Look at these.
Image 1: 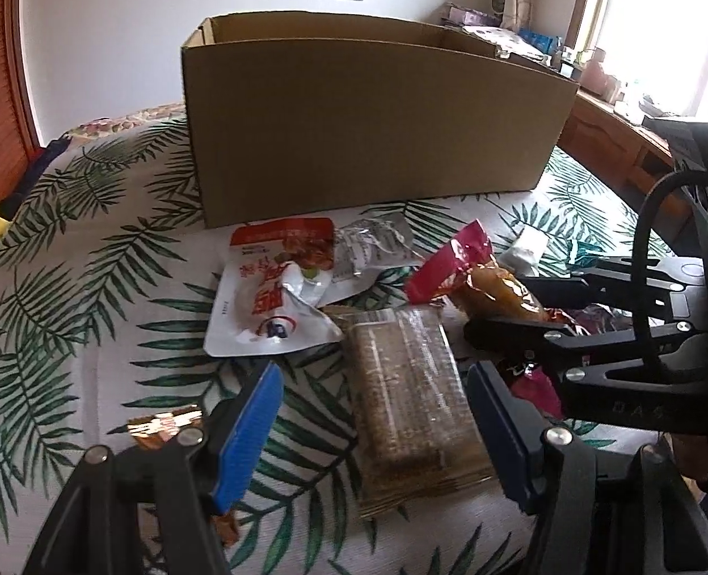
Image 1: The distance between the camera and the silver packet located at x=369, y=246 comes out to 20 cm.
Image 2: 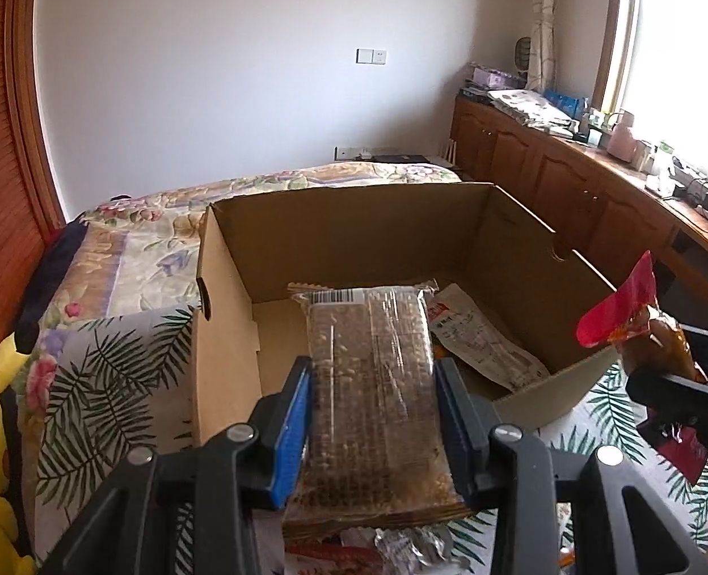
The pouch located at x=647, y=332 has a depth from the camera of 11 cm.
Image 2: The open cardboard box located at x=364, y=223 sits 35 cm from the camera.
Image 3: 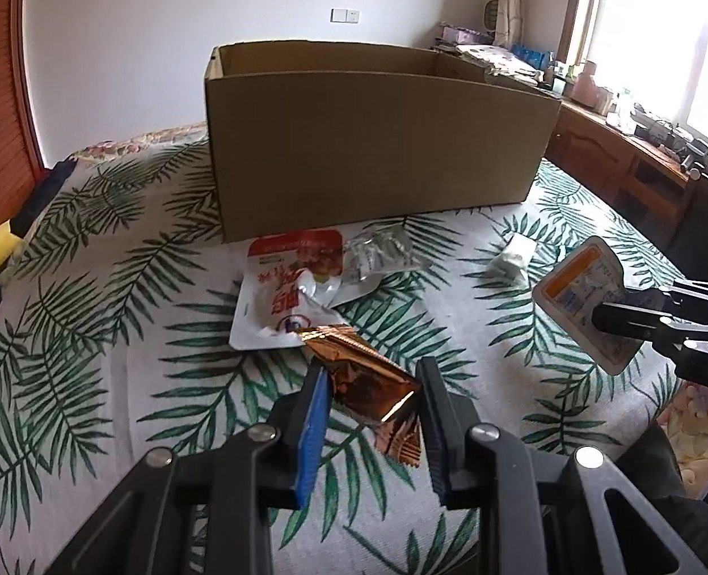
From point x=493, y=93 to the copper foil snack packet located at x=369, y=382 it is 24 cm.
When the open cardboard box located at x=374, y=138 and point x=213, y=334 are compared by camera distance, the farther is the open cardboard box located at x=374, y=138.
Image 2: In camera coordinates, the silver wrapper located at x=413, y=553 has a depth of 18 cm.
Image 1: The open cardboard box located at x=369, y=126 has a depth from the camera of 20 cm.
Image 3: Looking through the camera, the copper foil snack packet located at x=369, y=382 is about 11 cm away.
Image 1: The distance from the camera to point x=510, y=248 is 22 cm.
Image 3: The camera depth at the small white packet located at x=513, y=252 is 25 cm.
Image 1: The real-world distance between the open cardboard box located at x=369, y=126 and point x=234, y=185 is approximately 9 cm.
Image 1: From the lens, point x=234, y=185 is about 20 cm away.
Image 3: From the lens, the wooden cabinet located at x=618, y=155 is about 97 cm away.
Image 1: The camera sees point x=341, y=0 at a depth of 149 cm.
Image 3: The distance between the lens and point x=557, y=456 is 7 cm.
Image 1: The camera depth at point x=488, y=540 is 11 cm.
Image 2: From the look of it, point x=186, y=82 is 144 cm from the camera.
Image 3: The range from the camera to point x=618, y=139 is 95 cm.
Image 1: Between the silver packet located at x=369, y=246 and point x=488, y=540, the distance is 16 cm.
